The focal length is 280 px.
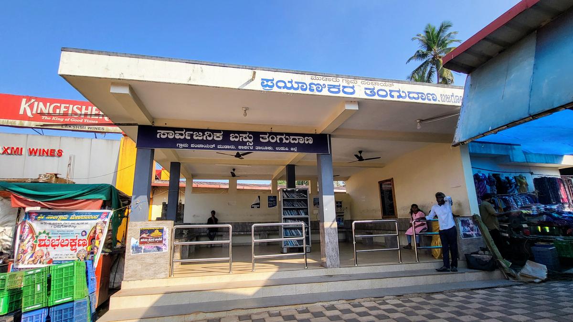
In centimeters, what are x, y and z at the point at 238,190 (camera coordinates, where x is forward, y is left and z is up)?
(1493, 257, -156)

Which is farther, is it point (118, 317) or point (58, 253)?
point (58, 253)

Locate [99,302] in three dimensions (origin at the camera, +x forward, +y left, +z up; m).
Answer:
(4.84, 3.25, -2.45)

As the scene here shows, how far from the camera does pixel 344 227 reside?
1168 centimetres

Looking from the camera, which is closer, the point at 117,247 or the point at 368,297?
the point at 368,297

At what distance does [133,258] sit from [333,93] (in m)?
4.48

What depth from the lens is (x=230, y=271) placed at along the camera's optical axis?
16.5 ft

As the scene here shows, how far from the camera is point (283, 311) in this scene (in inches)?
157

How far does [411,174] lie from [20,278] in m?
9.10

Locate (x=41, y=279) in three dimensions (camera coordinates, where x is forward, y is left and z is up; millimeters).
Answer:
(3625, 3183, -1547)

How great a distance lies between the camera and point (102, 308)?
504 centimetres

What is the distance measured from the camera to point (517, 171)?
8188mm

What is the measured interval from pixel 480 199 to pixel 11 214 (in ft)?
37.3

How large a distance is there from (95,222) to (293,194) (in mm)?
5026

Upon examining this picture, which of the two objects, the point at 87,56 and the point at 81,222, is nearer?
the point at 87,56

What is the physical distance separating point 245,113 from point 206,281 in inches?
122

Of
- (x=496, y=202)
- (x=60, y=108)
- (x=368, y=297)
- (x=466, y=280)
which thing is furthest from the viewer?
(x=60, y=108)

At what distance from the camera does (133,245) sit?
15.9ft

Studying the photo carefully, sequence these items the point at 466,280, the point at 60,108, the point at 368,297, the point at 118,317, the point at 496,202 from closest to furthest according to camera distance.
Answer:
the point at 118,317
the point at 368,297
the point at 466,280
the point at 496,202
the point at 60,108

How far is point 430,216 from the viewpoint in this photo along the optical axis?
5.60 m

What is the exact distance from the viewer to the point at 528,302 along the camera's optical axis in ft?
13.4

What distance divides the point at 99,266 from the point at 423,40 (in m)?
22.9

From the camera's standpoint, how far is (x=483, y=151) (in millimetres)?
7383
